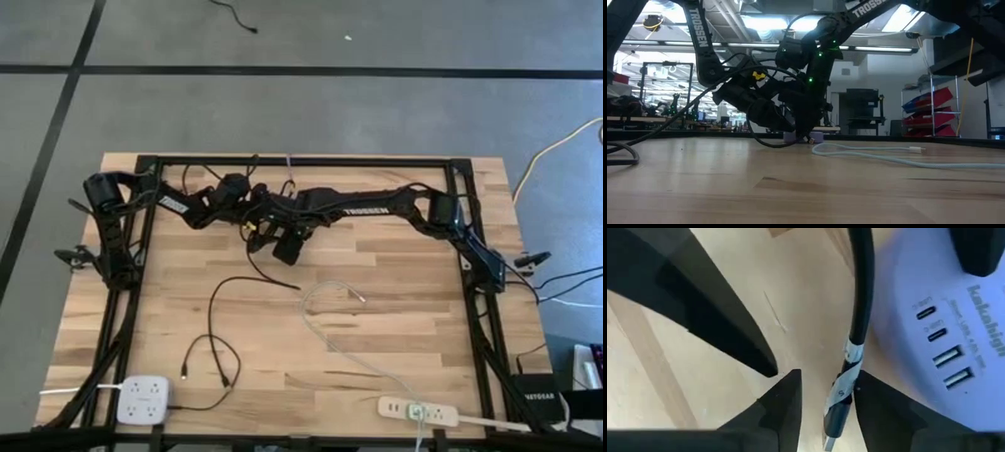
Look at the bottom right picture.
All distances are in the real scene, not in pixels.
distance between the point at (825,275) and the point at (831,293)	10 mm
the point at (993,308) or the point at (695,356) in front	The point at (993,308)
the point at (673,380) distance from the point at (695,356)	17 mm
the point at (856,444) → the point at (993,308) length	92 mm
